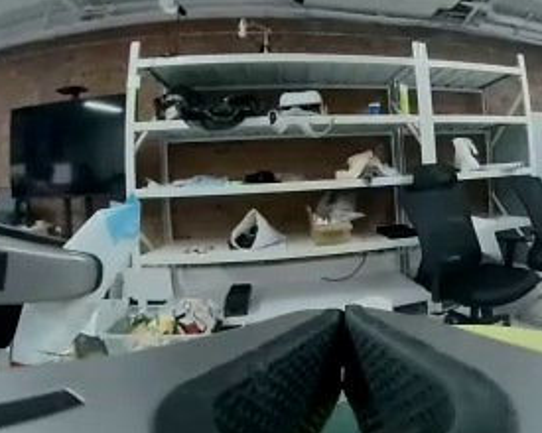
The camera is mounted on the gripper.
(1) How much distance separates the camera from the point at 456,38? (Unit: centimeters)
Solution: I'd say 241.3 cm.
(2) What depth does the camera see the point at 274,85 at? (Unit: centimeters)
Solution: Depth: 247.7 cm.
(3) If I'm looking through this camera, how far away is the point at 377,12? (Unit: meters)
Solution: 2.307 m or so.
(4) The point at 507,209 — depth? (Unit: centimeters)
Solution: Close to 233.8 cm.
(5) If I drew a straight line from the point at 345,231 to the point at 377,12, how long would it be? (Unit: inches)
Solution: About 83.4 in apart.
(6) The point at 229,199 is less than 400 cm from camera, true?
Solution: Yes.
